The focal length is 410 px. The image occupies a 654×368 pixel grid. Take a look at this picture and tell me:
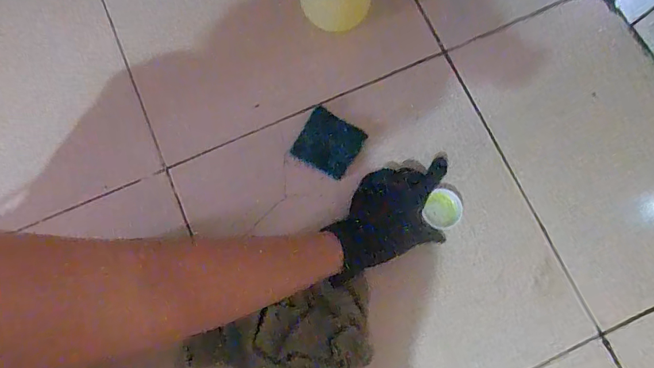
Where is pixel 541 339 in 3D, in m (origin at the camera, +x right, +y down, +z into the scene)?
(0.254, 0.184, 0.485)

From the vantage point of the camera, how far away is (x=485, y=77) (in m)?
0.551

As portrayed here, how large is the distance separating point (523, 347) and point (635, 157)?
0.959ft

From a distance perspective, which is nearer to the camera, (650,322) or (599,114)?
(650,322)

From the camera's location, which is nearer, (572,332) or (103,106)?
(572,332)

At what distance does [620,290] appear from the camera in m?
0.499

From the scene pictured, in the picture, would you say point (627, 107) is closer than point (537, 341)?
No

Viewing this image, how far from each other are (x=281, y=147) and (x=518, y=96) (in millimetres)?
323

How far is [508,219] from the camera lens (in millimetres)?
511

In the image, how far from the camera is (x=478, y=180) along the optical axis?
0.518m

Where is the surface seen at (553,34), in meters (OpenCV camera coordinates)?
(0.306, -0.202, 0.553)

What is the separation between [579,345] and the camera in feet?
1.572

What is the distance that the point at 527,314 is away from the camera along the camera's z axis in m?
0.493

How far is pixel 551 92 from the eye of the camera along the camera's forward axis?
54.6 cm

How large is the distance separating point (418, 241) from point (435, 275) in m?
0.047

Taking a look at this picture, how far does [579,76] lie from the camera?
55.0 centimetres

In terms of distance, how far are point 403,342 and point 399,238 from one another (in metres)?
0.125

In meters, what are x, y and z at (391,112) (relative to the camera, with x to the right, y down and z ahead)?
(0.085, -0.094, 0.540)

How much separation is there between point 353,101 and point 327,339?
299 millimetres

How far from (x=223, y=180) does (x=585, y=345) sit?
1.586ft

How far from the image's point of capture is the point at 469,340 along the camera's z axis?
482 mm
